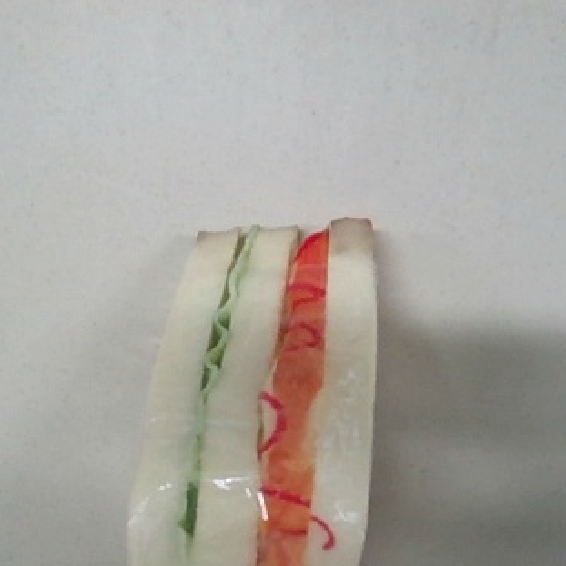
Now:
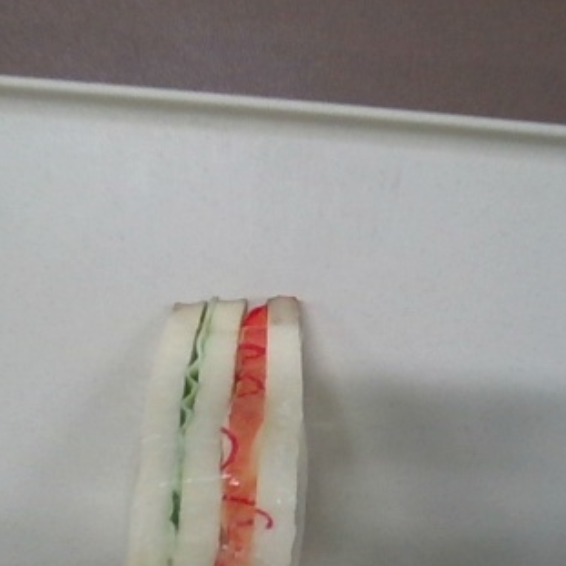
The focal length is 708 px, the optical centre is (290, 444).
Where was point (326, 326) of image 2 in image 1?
[395, 245]
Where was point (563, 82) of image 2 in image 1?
out of view
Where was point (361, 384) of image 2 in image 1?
[440, 323]
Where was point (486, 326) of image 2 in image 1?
out of view
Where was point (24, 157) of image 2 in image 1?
out of view
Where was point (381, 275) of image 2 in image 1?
[469, 172]
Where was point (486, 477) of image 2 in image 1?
out of view
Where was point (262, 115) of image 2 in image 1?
out of view
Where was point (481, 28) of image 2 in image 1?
out of view
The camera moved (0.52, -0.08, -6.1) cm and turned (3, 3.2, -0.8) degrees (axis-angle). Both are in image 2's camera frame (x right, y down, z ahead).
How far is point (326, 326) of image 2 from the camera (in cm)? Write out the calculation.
Same point in image 1: (395, 245)
Lens distortion: small
With the camera's turn undone = (395, 245) rotated by (-3, -3.2, 0.8) degrees = (356, 287)
Disparity in y = 287 - 326 = -39 px
Pixels from centre = 287 - 444 = -157 px
Depth = (focal length · move down - pixels from centre · move ahead) / disparity = (708 · (-0.08) - (-157) · (-6.1)) / (-39) = (-56.64 - 957.7) / (-39) = -1014.34 / (-39) = 26.0 cm
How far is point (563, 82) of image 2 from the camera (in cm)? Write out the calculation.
Same point in image 1: out of view, so can't triangulate
Estimated depth ≈ 23.4 cm
